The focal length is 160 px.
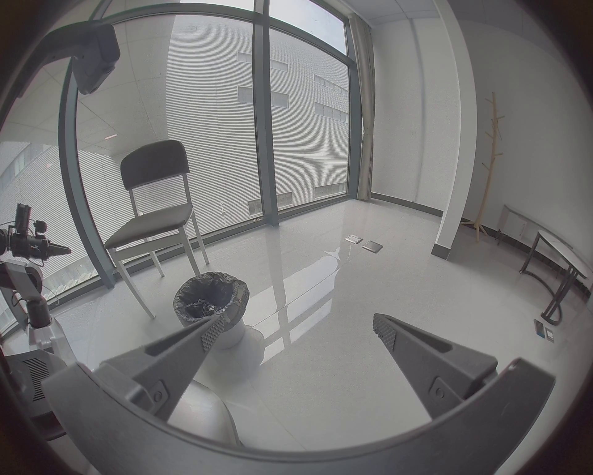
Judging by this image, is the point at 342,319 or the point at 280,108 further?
the point at 280,108

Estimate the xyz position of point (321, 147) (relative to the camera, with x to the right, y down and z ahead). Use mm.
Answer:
(312, -1108, 1804)

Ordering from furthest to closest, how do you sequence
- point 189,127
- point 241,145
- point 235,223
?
point 235,223 > point 241,145 > point 189,127

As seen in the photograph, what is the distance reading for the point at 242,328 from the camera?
590mm

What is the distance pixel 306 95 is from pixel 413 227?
1.838m

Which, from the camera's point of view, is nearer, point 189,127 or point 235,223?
point 189,127

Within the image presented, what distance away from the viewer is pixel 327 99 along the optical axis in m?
1.588

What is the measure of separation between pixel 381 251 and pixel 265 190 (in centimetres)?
111.9

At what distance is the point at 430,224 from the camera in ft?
4.967

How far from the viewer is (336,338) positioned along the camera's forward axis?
22.37 inches

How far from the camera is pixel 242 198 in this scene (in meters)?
1.412

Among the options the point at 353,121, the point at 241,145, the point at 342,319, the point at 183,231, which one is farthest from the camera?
the point at 353,121

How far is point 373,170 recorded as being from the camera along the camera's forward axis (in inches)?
88.88

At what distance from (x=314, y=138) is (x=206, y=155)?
1219mm

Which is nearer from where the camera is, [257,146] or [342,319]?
[342,319]

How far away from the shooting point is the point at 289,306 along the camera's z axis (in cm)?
72.3

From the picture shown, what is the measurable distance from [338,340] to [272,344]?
26.3 centimetres

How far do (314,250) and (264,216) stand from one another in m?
0.694

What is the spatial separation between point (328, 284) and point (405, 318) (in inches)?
16.84

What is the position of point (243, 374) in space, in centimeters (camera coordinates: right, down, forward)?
(-18.6, 48.2, 44.2)

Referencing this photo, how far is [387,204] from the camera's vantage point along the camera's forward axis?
7.112 ft

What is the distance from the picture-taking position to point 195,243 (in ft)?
3.840

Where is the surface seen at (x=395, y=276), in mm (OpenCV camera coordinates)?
(603, 234, 858)
